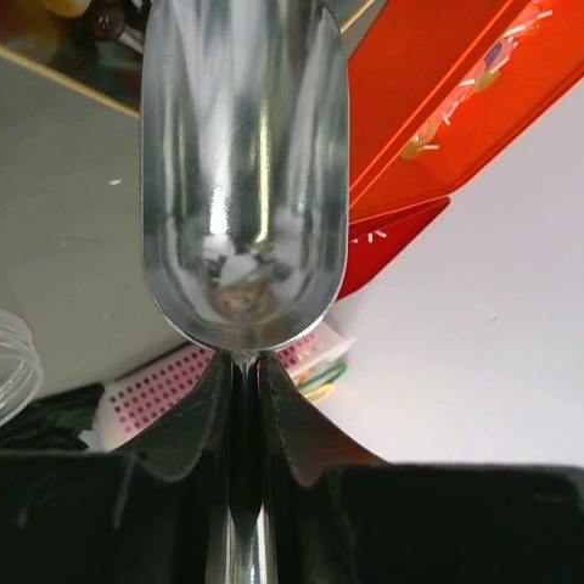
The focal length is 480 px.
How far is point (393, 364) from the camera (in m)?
0.668
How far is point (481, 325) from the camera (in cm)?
55.4
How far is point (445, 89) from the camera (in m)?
0.238
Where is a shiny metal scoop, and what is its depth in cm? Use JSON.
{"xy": [245, 102], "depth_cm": 11.8}
